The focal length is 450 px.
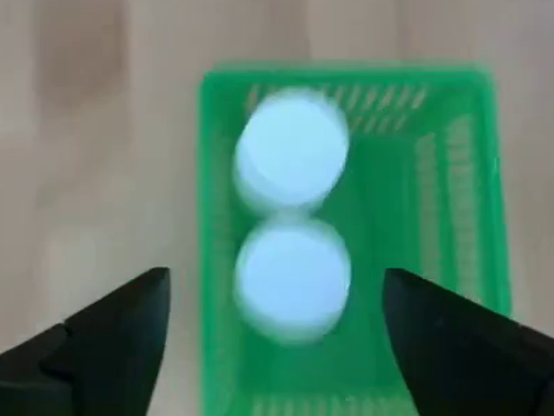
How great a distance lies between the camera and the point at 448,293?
9.2 centimetres

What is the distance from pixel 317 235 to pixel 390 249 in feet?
0.281

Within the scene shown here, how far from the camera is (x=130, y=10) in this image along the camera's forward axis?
23.3 cm

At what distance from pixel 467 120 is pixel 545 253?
0.088m

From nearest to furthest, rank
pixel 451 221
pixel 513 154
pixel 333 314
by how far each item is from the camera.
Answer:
pixel 333 314, pixel 451 221, pixel 513 154

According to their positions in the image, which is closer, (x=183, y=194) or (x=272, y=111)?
(x=272, y=111)

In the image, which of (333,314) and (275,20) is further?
(275,20)

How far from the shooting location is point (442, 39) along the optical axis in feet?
0.789

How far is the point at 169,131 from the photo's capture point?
0.742 feet

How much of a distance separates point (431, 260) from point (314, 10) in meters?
0.142

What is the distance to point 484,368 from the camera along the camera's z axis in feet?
0.229

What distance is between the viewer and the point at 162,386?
0.076 metres

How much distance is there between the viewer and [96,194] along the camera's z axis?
0.220 m

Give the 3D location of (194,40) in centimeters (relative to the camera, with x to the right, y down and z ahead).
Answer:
(-4.4, -8.8, 23.3)

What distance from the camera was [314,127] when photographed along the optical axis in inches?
6.09

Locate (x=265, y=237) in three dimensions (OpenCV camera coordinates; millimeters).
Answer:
(-4, 10, 149)

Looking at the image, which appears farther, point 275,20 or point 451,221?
point 275,20

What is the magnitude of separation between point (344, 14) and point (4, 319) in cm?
23.4

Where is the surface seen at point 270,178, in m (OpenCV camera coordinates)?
(-0.003, -0.010, 0.154)

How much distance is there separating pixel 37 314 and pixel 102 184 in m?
0.072

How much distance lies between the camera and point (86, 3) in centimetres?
23.1

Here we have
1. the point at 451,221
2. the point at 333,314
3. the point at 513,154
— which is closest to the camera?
the point at 333,314

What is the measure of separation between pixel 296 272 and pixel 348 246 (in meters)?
0.080
